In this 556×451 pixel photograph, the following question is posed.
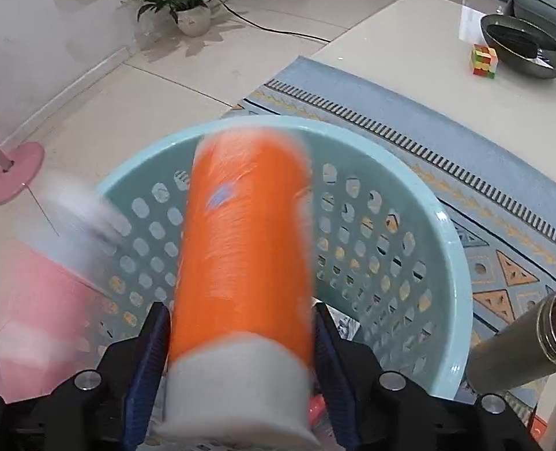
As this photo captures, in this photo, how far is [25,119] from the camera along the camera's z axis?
1.371 meters

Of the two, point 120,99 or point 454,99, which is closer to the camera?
point 454,99

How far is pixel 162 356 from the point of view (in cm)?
9.3

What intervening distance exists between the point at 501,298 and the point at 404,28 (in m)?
0.705

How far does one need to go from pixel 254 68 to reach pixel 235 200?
1462 mm

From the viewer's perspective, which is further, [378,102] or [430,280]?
[378,102]

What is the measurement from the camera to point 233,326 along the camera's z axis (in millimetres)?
89

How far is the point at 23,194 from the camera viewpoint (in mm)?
1186

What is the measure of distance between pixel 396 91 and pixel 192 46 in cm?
133.3

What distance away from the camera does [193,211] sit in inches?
4.68

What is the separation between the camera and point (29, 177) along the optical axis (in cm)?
121.2

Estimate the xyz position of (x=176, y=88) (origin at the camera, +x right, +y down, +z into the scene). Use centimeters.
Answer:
(-42.4, -59.0, 140.3)

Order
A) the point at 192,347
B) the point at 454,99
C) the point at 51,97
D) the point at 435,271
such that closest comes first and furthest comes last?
the point at 192,347, the point at 435,271, the point at 454,99, the point at 51,97

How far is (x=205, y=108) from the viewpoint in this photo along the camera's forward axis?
1.299 meters

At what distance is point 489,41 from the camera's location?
0.649 meters

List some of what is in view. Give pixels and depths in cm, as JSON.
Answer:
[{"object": "orange paper cup", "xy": [245, 251], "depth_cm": 10.2}]

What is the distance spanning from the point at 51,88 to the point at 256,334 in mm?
1855

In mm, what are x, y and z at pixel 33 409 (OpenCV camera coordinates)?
(-56, 43, 60)
